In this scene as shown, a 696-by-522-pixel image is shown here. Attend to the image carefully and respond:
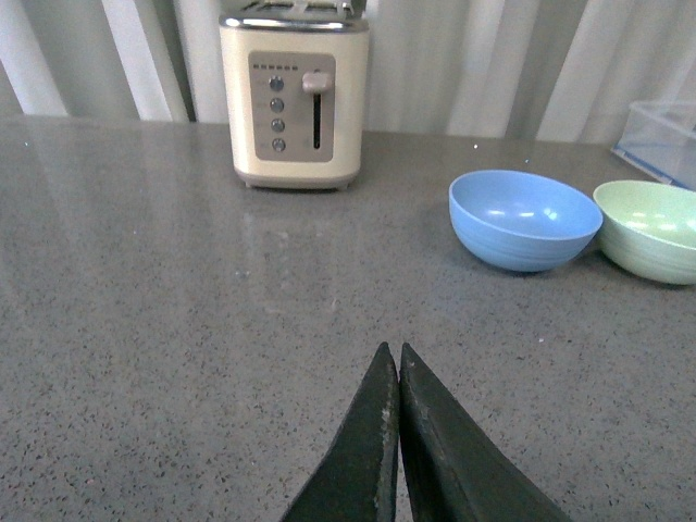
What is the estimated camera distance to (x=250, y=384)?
0.916ft

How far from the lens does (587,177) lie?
1.981 ft

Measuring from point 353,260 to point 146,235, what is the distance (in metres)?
0.21

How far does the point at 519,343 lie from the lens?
321mm

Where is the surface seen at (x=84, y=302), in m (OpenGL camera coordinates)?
(-0.208, -0.028, -0.340)

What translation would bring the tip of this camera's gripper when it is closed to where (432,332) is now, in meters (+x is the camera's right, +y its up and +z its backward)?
(0.055, -0.027, -0.225)

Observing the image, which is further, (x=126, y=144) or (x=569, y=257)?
(x=126, y=144)

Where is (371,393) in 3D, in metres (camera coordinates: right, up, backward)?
(0.004, -0.023, -0.080)

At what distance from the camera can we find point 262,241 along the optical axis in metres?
0.43

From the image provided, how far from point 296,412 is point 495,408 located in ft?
0.41

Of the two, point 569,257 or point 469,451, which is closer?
point 469,451

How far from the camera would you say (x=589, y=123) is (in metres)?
0.72

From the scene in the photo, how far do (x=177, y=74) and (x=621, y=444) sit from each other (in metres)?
0.76

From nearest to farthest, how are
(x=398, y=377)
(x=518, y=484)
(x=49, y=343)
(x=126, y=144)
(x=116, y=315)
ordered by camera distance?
1. (x=518, y=484)
2. (x=398, y=377)
3. (x=49, y=343)
4. (x=116, y=315)
5. (x=126, y=144)

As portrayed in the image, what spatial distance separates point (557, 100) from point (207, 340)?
0.66 meters

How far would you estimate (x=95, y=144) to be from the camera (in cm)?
64.4

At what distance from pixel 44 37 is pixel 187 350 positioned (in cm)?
66.2

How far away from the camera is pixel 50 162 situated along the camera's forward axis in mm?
577

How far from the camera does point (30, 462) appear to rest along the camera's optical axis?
230mm

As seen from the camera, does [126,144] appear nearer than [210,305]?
No

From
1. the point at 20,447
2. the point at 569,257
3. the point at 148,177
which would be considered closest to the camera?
the point at 20,447

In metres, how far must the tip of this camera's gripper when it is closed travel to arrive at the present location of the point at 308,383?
0.19

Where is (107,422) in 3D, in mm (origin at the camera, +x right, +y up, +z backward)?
(-141, -91, -252)

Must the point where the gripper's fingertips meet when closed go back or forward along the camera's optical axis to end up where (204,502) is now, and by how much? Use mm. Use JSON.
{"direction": "forward", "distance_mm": 115}

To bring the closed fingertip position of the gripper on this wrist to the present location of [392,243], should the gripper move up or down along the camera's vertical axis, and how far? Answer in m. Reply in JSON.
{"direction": "up", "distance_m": 0.046}

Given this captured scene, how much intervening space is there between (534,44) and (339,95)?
1.325 feet

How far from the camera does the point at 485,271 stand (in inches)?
15.60
